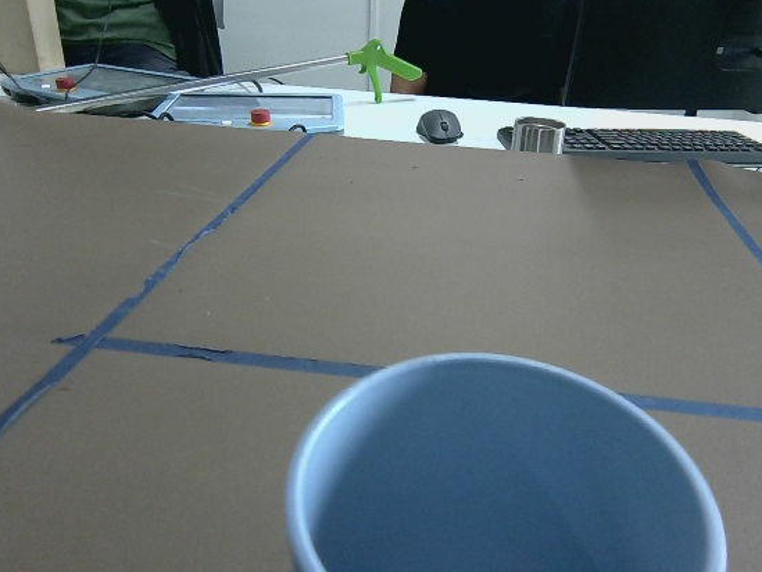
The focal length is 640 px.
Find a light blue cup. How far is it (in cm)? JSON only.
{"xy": [453, 461], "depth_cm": 16.2}
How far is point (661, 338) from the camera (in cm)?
36.5
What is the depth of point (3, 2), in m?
1.282
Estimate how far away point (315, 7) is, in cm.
249.5
